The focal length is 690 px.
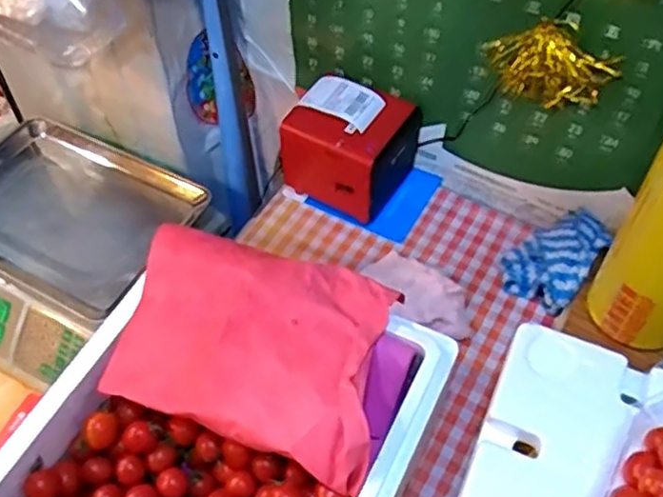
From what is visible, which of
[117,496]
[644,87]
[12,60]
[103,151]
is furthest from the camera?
[103,151]

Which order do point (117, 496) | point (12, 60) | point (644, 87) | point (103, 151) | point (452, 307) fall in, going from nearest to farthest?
point (117, 496) → point (644, 87) → point (452, 307) → point (12, 60) → point (103, 151)

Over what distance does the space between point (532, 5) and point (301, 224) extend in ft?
1.182

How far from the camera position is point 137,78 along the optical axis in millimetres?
936

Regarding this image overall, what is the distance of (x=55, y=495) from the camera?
58.1 centimetres

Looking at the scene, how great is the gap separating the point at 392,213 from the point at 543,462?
407mm

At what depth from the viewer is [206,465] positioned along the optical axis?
2.001ft

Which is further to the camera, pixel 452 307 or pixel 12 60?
pixel 12 60

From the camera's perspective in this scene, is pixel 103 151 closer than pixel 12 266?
No

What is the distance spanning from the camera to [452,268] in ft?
2.678

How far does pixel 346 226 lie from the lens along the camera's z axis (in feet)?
2.813

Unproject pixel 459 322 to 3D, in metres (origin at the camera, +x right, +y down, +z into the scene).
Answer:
(0.139, 0.080, 0.758)

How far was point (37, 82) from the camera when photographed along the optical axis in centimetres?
98.4

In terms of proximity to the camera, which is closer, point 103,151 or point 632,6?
point 632,6

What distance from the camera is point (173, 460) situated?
0.610m

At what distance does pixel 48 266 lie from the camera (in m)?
0.937

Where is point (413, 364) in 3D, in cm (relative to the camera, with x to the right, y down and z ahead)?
(7.1, 10.0, 60.1)

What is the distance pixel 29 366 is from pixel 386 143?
1.768 ft

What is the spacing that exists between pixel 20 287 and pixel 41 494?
1.400ft

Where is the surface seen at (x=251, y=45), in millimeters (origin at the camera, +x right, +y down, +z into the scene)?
(-108, -272, 921)

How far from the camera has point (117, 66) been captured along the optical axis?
36.09 inches

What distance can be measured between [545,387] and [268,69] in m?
0.586

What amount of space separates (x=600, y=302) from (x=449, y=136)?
264mm
